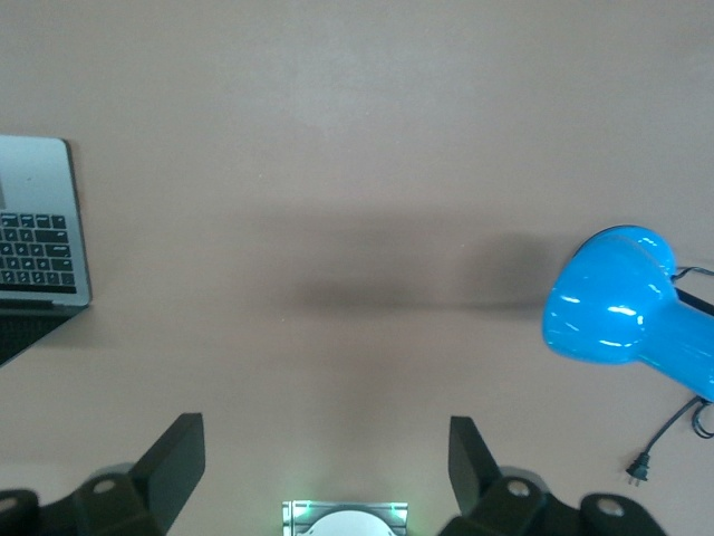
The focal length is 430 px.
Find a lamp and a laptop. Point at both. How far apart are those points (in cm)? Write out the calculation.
Lamp: pixel (616, 309), depth ≈ 32.5 cm
Laptop: pixel (46, 290), depth ≈ 56.1 cm
Offset across the image ≈ 60.6 cm
Depth offset = 56.1 - 32.5 = 23.6 cm
Straight-line distance = sqrt(offset across the image^2 + depth offset^2) = sqrt(60.6^2 + 23.6^2) = 65.0 cm
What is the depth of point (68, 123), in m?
0.506
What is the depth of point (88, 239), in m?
0.548
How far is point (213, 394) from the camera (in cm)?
61.7
